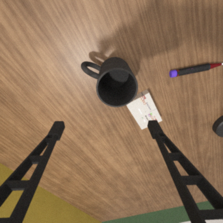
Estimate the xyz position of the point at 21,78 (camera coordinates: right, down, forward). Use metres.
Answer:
(-0.216, -0.078, 0.293)

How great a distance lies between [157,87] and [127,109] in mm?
98

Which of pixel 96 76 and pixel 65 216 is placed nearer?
pixel 96 76

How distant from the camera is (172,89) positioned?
1.043 feet

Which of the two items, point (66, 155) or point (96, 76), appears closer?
point (96, 76)

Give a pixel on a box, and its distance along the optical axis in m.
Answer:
(144,109), 0.323 m

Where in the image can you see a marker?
(193, 69)

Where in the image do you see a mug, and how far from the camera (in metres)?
(113, 82), 0.298 metres

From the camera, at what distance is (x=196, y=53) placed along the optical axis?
27.1cm

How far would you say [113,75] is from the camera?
290mm

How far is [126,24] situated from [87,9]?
0.249 feet

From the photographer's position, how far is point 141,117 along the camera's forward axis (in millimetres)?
338

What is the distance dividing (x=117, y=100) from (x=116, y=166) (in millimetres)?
355

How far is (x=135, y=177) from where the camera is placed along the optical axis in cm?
55.2

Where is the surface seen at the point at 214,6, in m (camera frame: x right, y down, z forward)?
(0.190, -0.195, 0.227)

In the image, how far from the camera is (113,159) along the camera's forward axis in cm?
47.4

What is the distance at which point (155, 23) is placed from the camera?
239 millimetres

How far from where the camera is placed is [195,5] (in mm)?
226

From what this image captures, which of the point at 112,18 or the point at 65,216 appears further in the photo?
the point at 65,216

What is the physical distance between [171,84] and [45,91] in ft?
1.055
